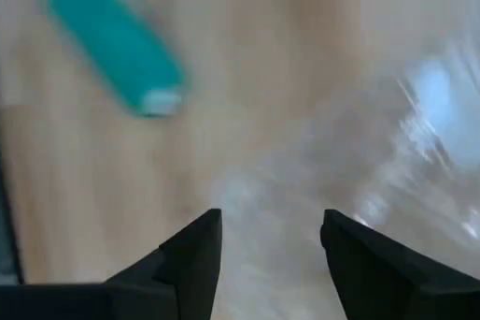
Prompt: Forward distance along the gripper's pointing direction, fingertips to the roll? Use a full sentence.
Response: Only counting the approach direction, the roll is forward of the fingertip plane by 10.1 centimeters.

Prompt: Say the move that gets the fingers lined up with the roll. Use a full sentence.
Response: The sideways and vertical offset from the gripper's axis to the roll is 8.5 centimeters left and 5.8 centimeters up.

